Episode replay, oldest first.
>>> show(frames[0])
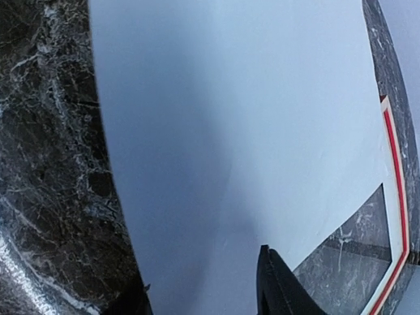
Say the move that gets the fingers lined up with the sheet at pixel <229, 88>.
It needs 1 centimetre to the right and 2 centimetres up.
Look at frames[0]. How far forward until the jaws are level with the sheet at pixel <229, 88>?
The sheet at pixel <229, 88>: 14 centimetres.
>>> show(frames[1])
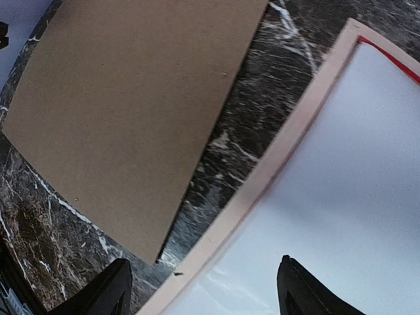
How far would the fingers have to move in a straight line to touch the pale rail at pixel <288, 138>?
Looks like 11 centimetres.
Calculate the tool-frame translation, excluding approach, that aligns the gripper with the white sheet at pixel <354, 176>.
Translate 12 centimetres to the right and 1 centimetre up.
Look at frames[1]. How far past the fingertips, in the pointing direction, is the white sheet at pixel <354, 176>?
The white sheet at pixel <354, 176>: 7 centimetres.
